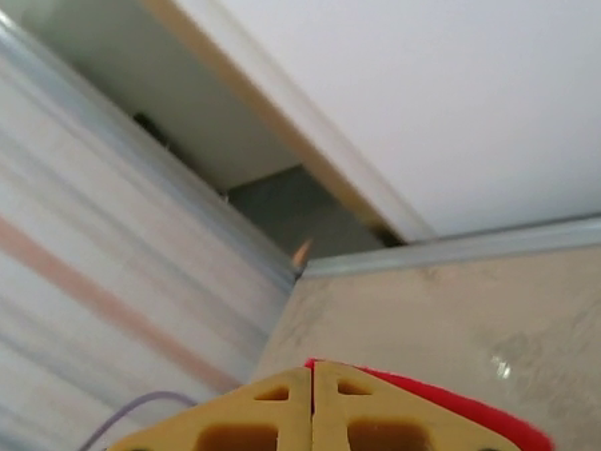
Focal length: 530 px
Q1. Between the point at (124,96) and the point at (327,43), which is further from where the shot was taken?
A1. The point at (124,96).

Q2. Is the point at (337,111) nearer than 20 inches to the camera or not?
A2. no

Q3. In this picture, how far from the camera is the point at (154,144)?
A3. Depth: 36.0 inches.

